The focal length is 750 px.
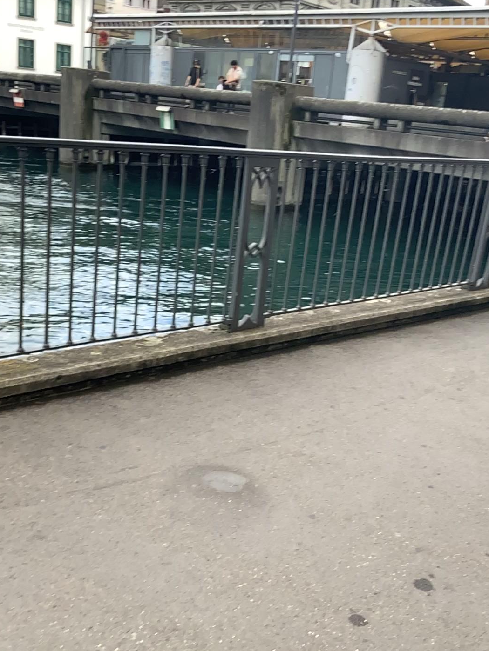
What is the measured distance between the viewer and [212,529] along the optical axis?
8.12 ft

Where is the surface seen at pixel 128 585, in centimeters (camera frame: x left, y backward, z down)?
(34, -213, 75)

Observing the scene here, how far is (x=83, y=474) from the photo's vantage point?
2742mm

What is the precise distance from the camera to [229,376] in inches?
153

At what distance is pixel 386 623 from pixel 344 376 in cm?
206

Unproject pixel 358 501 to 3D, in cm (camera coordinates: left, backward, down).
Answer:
(-43, -277, 66)

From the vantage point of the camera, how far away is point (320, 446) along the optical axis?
3.21 metres

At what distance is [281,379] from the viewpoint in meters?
3.92

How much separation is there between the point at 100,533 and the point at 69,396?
1139 mm

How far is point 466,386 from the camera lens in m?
4.13

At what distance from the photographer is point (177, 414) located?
3349 mm

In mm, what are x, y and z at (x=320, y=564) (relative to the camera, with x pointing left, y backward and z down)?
(-241, -2344, 760)

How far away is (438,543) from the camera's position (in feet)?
8.31

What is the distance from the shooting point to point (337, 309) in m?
4.84
